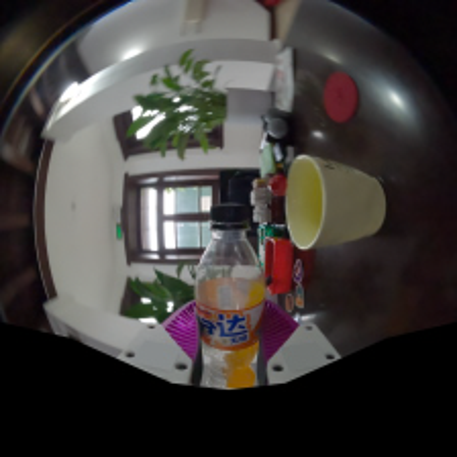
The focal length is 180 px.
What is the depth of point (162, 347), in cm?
7.2
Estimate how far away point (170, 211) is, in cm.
377.6
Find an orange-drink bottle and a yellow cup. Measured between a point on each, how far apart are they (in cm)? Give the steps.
Orange-drink bottle: pixel (229, 307), depth ≈ 9.8 cm
Yellow cup: pixel (331, 202), depth ≈ 12.0 cm
Gap across the image ≈ 10.2 cm
Depth gap = 12.0 - 9.8 = 2.2 cm
Distance = sqrt(gap across the image^2 + depth gap^2) = sqrt(10.2^2 + 2.2^2) = 10.4 cm
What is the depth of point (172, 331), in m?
0.089
